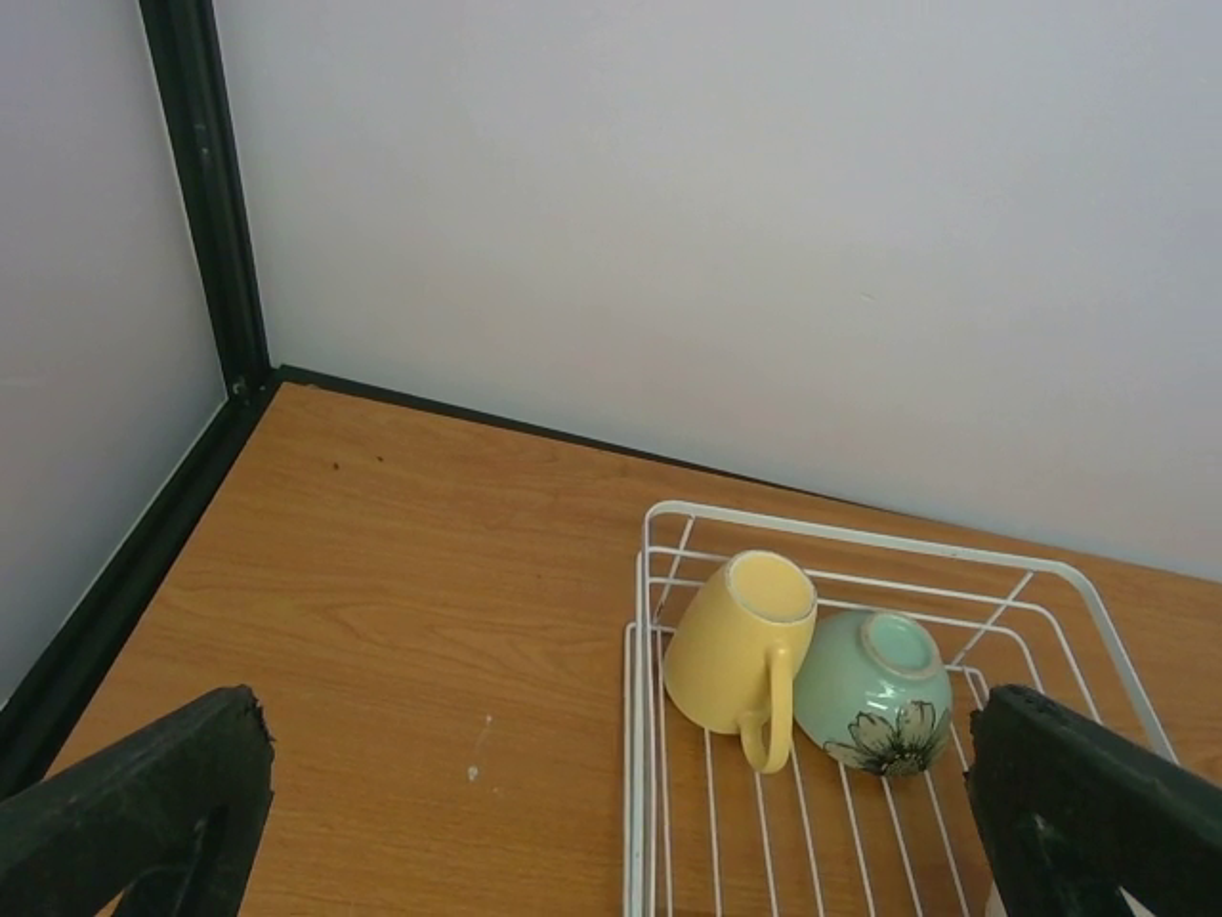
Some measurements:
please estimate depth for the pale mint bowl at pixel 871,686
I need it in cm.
46.7 centimetres
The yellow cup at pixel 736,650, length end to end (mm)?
118 millimetres
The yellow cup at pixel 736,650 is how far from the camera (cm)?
43.4 centimetres
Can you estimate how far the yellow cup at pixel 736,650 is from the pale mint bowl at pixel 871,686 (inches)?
4.0 inches
